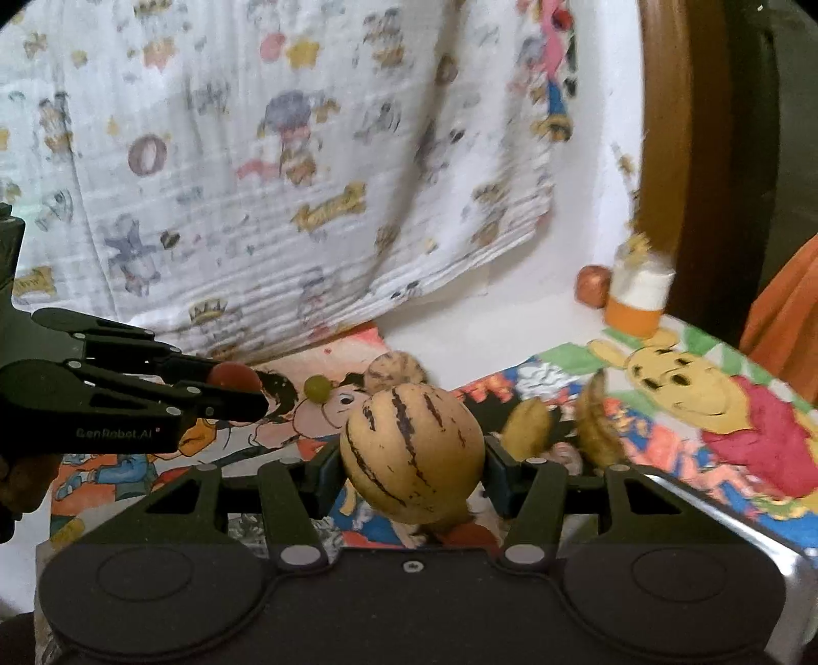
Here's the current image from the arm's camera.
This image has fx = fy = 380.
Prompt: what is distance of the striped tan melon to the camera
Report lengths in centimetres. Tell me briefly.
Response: The depth of the striped tan melon is 11.0 centimetres.

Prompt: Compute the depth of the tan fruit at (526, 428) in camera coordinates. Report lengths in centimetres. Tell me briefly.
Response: The tan fruit at (526, 428) appears at a camera distance of 26.4 centimetres.

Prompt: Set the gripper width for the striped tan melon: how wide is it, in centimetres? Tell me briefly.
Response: The real width of the striped tan melon is roughly 4.5 centimetres.

